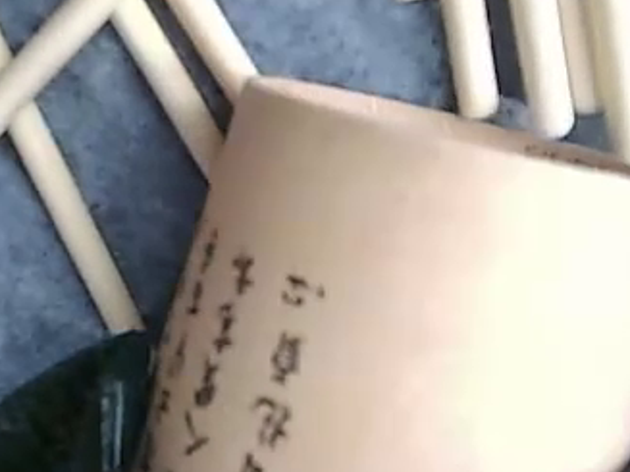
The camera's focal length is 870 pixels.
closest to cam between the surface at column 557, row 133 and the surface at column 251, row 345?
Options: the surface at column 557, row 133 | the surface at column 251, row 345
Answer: the surface at column 251, row 345
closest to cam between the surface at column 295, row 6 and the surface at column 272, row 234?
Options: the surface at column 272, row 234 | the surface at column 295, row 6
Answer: the surface at column 272, row 234
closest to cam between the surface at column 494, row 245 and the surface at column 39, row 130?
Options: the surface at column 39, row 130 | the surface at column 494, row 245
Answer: the surface at column 494, row 245
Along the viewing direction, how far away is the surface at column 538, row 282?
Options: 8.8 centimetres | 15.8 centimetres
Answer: 8.8 centimetres
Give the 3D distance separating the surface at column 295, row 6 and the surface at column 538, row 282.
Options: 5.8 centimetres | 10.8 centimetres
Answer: 5.8 centimetres
